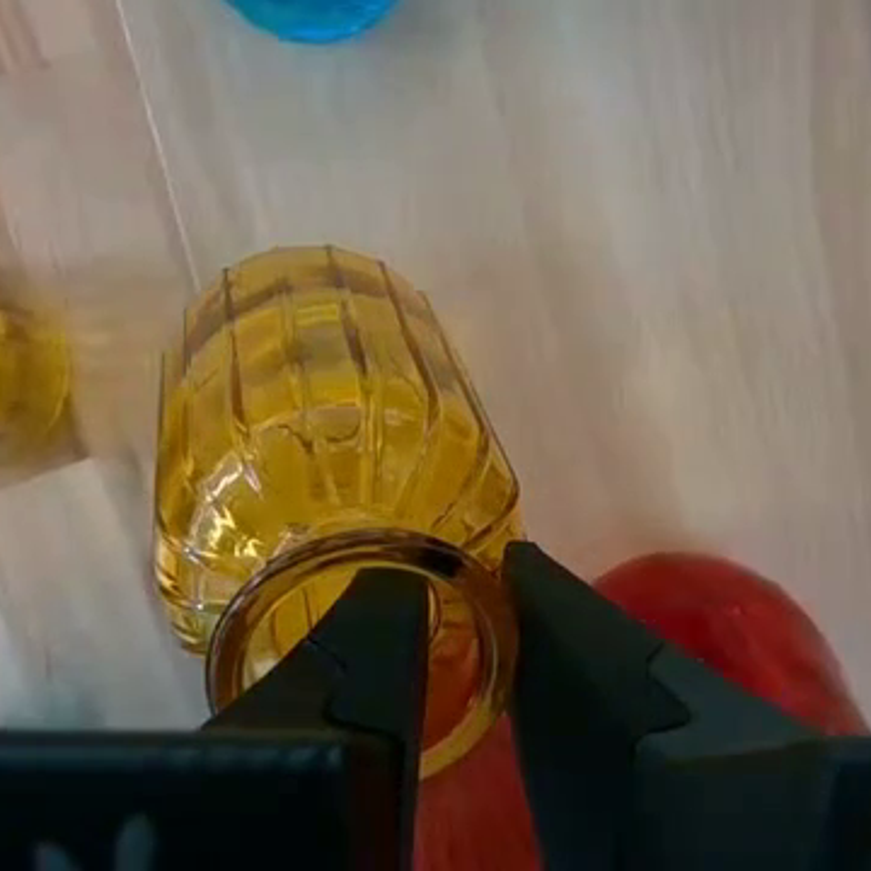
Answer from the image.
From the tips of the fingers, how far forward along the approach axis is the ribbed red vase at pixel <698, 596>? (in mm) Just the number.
63
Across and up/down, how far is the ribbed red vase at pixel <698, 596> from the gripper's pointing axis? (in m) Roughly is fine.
right: 0.06, down: 0.04
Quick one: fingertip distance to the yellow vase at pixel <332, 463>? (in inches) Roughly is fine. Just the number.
1
